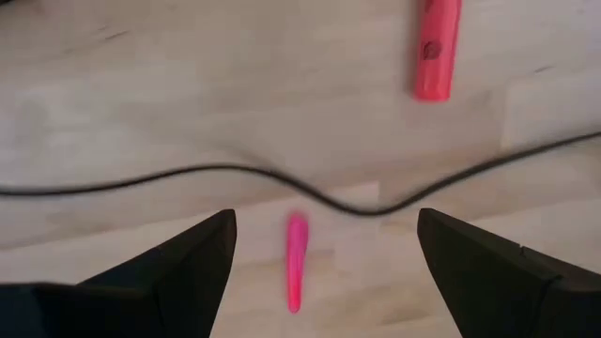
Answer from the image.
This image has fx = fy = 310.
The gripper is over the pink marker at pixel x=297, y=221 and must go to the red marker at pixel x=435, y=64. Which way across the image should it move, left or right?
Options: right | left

right

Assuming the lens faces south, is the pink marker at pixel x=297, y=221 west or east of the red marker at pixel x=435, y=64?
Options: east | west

east

